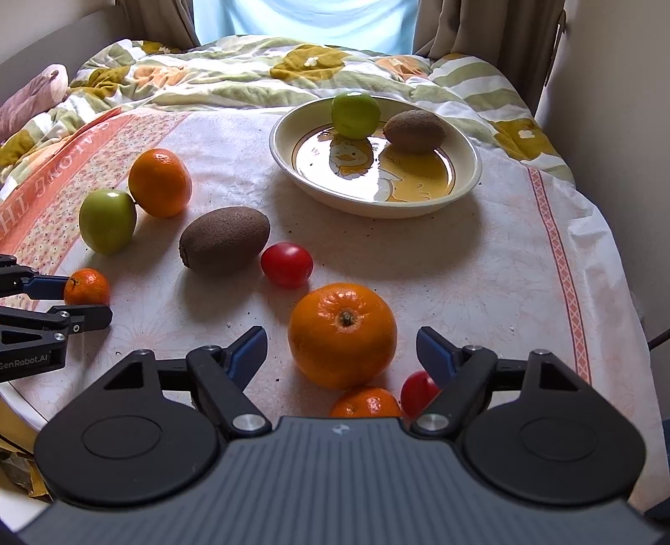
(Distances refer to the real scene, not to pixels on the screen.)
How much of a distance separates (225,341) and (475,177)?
23.4 centimetres

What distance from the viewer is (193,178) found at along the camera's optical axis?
0.281 m

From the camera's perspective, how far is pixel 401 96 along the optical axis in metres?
0.756

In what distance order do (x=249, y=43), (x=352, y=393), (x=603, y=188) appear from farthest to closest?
(x=249, y=43)
(x=603, y=188)
(x=352, y=393)

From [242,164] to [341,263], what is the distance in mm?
156

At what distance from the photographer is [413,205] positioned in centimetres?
21.7

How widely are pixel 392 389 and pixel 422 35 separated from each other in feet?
4.495

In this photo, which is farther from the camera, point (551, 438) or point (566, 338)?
point (566, 338)

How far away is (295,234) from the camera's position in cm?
24.2

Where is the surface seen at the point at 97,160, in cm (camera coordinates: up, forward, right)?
(12.9, 30.8, -32.0)

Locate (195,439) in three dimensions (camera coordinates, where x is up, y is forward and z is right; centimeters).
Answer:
(-3.4, 4.7, -2.7)

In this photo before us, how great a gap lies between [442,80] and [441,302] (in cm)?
104.1

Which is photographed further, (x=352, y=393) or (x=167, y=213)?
(x=167, y=213)

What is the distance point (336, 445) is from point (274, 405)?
0.127m

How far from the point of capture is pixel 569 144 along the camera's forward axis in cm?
86.6

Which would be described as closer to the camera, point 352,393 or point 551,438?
point 551,438

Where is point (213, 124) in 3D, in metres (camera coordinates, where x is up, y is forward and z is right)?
(0.171, 0.352, -0.161)

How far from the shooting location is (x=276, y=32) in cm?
125.1

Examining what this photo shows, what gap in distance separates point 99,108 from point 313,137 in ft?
3.288

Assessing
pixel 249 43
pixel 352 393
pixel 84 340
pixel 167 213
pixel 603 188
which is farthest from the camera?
pixel 249 43

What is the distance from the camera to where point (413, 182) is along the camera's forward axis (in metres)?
0.280

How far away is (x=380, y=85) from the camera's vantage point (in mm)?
759

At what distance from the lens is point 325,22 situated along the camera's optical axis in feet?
3.917
